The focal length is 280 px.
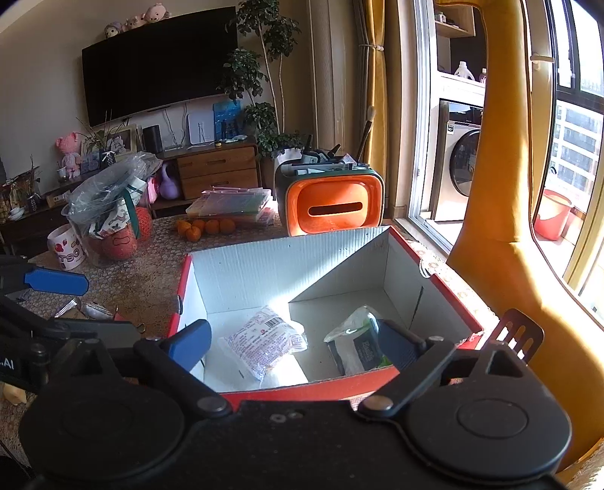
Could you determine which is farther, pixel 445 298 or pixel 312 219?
pixel 312 219

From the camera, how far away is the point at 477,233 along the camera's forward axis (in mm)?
555

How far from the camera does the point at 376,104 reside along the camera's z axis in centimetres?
138.3

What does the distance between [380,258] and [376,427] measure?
365 mm

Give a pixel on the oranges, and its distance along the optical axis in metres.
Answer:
(212, 227), 0.611 metres

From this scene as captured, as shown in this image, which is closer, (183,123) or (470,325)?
(470,325)

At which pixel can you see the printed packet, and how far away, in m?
(264, 341), 0.299 m

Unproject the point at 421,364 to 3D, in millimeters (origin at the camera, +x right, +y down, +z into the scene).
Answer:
(36, 31, 71)

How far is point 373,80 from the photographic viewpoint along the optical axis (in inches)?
51.33

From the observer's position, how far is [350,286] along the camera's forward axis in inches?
16.36

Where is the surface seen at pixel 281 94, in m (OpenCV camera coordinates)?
(-0.093, -1.077, 1.642)

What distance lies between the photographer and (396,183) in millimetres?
1590

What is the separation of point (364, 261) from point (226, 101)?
6.091 ft

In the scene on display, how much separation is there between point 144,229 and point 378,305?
53.3cm

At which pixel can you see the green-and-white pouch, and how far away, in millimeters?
(357, 339), 305 millimeters

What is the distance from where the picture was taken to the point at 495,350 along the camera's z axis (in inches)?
2.92

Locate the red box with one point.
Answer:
(377, 381)

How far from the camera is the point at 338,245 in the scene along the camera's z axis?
37.9 centimetres

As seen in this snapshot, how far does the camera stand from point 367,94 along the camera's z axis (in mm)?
1355

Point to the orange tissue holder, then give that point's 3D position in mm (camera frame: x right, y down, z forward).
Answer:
(332, 207), at (66, -89, 500)

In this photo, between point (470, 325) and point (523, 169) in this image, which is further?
point (523, 169)

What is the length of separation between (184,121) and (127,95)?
505 mm
